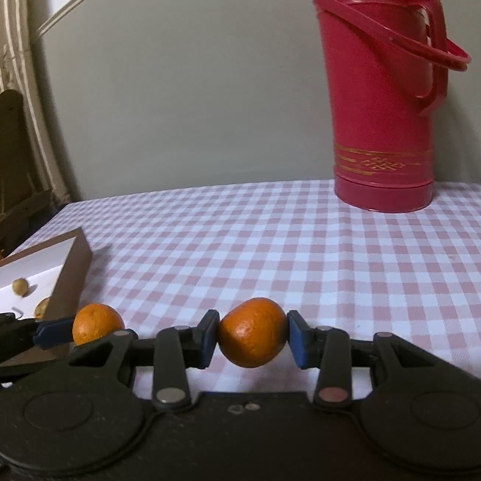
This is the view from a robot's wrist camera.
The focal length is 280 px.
For grasp planning: is the width of the orange seen at (252, 335) less than 0.69 inches? Reply YES or NO.
NO.
Taking the orange seen at (252, 335) as the reference, is the box seen at (55, 266) closer or farther from the camera's point of view?
Farther.
The box seen at (55, 266) stays put; if you carried the orange seen at (252, 335) there, would you move it right or left across the image?
Left.
So in this shot, is the small brownish-yellow fruit seen at (20, 286) right or left of the orange seen at (252, 335)?
Left.
For the small brownish-yellow fruit seen at (20, 286) to reach the orange seen at (252, 335), which depth direction relative to the camera is needed: farther or closer?
Closer.
